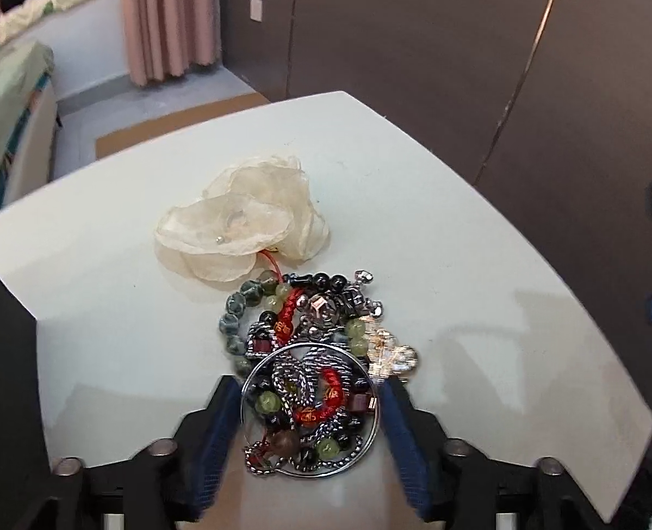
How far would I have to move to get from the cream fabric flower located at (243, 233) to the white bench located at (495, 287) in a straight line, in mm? 132 mm.
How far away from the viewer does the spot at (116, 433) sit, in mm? 99 mm.
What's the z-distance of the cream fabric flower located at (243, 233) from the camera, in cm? 15.3 cm.
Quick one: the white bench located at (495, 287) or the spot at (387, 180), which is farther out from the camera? The spot at (387, 180).
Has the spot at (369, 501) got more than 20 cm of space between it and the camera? No.
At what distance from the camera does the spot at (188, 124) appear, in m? 1.039 m.
